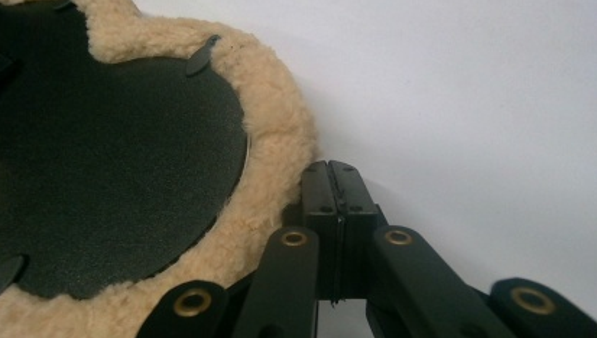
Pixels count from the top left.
Prompt: Which lies at a shorter distance from the camera: point <379, 314> or point <453, 253>?
Response: point <379, 314>

Prompt: Tell me the distance from the viewpoint to point <338, 149>.
Response: around 12.8 cm

Prompt: How far does point <96, 168> lie from the point of view of this shot?
Response: around 10.0 cm

